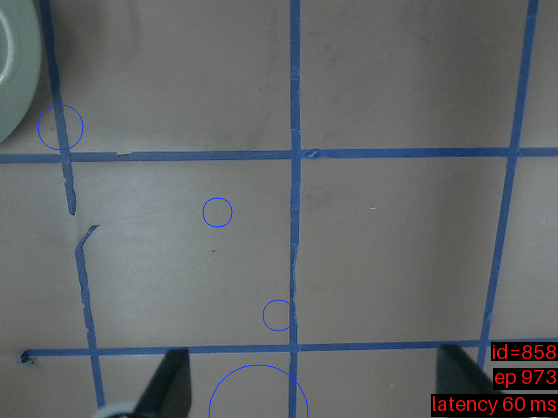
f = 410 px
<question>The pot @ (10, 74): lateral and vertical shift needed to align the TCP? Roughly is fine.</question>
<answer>Needs 26 centimeters to the left and 16 centimeters up to point at the pot @ (10, 74).</answer>
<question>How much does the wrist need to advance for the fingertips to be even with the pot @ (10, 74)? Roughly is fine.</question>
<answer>Something like 23 centimeters.</answer>
